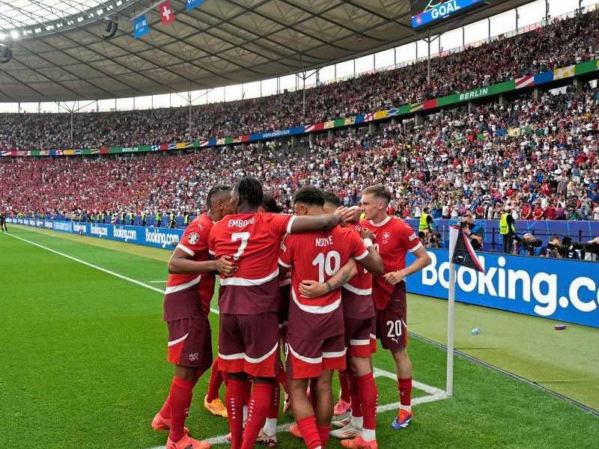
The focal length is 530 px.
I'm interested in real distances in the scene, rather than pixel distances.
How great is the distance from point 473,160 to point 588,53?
8379 millimetres

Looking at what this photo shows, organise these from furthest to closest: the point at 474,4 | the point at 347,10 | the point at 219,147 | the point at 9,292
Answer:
the point at 219,147, the point at 347,10, the point at 474,4, the point at 9,292

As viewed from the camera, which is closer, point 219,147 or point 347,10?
point 347,10

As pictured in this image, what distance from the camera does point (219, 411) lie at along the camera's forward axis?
4.95 metres

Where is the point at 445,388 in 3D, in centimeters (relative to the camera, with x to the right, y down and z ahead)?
(155, 175, 571)

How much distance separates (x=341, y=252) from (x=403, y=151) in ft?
100

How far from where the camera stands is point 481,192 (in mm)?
24453

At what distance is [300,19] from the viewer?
38.2 metres

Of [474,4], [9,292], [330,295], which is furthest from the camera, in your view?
[474,4]

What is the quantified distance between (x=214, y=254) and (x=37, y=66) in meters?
59.7

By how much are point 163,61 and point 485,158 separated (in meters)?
34.5

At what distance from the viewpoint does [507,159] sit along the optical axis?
84.0 ft

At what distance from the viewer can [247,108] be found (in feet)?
190

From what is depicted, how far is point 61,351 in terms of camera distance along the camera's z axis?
22.8 ft

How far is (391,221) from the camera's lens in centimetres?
515

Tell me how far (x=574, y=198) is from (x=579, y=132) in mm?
5517

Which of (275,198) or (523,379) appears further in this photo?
(523,379)

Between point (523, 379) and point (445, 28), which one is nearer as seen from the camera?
point (523, 379)

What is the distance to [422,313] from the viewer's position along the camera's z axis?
10.2 metres

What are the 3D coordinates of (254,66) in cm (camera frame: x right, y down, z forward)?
(-419, -1477, 4967)

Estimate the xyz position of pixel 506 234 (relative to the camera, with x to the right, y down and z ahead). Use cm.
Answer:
(682, 33, 1776)

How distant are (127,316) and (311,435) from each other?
6.43 meters

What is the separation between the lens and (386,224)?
516 centimetres
